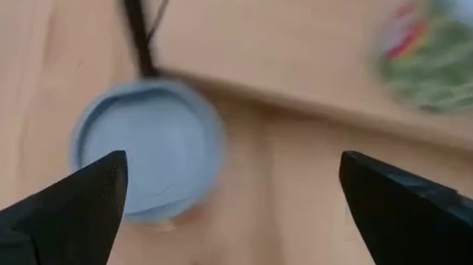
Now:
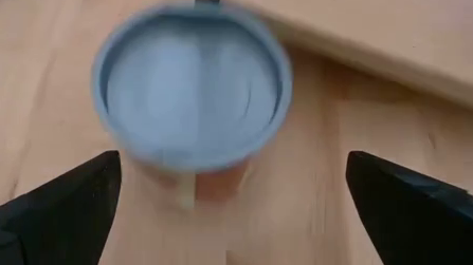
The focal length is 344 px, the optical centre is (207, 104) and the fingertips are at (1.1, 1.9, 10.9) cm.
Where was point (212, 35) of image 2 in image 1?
[157, 104]
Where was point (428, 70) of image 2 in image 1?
[325, 107]
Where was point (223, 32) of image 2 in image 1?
[165, 101]
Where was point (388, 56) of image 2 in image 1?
[294, 100]
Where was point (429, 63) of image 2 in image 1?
[327, 101]
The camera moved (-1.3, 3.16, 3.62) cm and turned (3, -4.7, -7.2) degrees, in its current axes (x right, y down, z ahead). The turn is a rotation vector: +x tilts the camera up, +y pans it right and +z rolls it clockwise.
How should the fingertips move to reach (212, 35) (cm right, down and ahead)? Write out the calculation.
Match in image 1: (157, 104)
Lens distortion: small
Corrected for the turn = (157, 104) rotated by (-3, 4.7, 7.2) degrees = (185, 117)
Disparity in y = 117 − 35 = 82 px
Pixels from centre = 117 − 104 = 13 px
Depth = (focal length × move down − pixels from centre × move ahead) ÷ disparity = (344 × 3.16 − 13 × 3.62) ÷ 82 = (1087.04 − 47.06) ÷ 82 = 1039.98 ÷ 82 = 12.7 cm
Right of the camera = (x − centre x) × depth ÷ focal length = (212 − 207) × 12.7 ÷ 344 = 0.2 cm
Down from the camera = (y − centre y) × depth ÷ focal length = (35 − 104) × 12.7 ÷ 344 = -2.5 cm
From the fingertips = (right, down, depth) − fingertips = (0.2, -2.5, 12.7) − (1.1, 1.9, 10.9) = (-0.9, -4.4, 1.8) cm
Between the fingers? no
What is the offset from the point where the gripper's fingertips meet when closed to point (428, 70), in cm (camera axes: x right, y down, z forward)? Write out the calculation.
Match in image 1: (325, 107)
Lens distortion: small
Corrected for the turn = (325, 107) rotated by (-3, 4.7, 7.2) degrees = (355, 143)
Disparity in x = 355 − 428 = -73 px
Pixels from centre = 355 − 207 = 148 px
Depth = (focal length × move right − pixels from centre × move ahead) ÷ disparity = (344 × (-1.3) − 148 × 3.62) ÷ (-73) = (-447.2 − 535.76) ÷ (-73) = -982.96 ÷ (-73) = 13.5 cm
Right of the camera = (x − centre x) × depth ÷ focal length = (428 − 207) × 13.5 ÷ 344 = 8.7 cm
Down from the camera = (y − centre y) × depth ÷ focal length = (70 − 104) × 13.5 ÷ 344 = -1.3 cm
From the fingertips = (right, down, depth) − fingertips = (8.7, -1.3, 13.5) − (1.1, 1.9, 10.9) = (7.6, -3.2, 2.6) cm
Between the fingers? no
